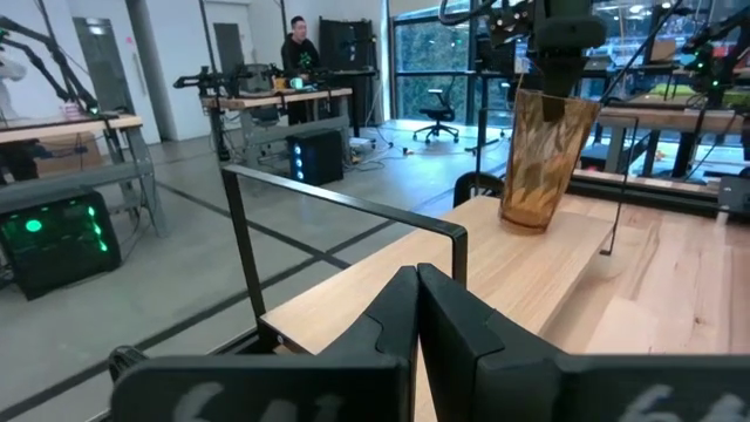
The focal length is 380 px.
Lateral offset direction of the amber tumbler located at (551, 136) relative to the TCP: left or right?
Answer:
The amber tumbler located at (551, 136)? right.
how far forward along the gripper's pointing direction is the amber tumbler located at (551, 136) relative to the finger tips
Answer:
I'd say 326 millimeters.
